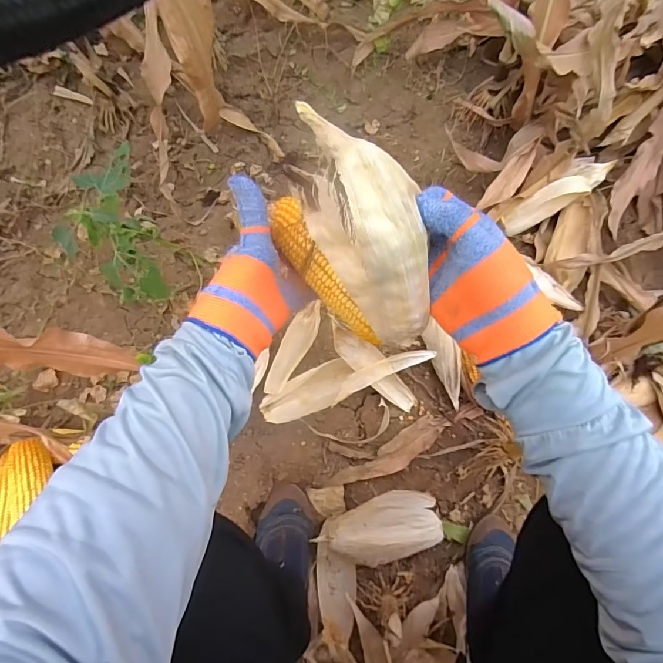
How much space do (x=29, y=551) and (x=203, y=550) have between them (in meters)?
0.099

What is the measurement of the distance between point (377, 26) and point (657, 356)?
86.3 cm

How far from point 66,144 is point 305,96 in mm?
545

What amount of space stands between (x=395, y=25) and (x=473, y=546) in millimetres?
1033

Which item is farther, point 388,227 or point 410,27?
point 410,27

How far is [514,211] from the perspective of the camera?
77.0cm

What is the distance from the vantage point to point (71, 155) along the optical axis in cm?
92.7

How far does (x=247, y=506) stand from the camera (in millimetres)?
691

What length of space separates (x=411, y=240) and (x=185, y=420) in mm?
189

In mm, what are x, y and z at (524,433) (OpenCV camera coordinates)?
(127, 67, 276)

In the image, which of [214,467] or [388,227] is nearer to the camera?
[388,227]

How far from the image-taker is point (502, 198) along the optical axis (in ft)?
2.459

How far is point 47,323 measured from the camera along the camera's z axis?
829 mm

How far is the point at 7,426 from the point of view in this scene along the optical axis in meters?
0.536

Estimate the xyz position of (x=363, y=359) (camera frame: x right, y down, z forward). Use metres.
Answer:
(0.055, 0.047, 0.714)

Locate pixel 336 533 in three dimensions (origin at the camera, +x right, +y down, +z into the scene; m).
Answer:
(0.007, 0.306, 0.636)

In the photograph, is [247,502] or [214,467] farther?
[247,502]

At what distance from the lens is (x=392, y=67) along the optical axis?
967mm

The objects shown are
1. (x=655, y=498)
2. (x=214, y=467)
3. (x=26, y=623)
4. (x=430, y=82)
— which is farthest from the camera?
(x=430, y=82)

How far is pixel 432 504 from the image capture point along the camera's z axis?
69.7 centimetres

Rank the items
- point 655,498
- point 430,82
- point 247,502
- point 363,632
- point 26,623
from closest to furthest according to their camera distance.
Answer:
point 26,623, point 655,498, point 363,632, point 247,502, point 430,82

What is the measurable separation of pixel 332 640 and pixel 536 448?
499 mm

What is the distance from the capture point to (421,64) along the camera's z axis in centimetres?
96.6
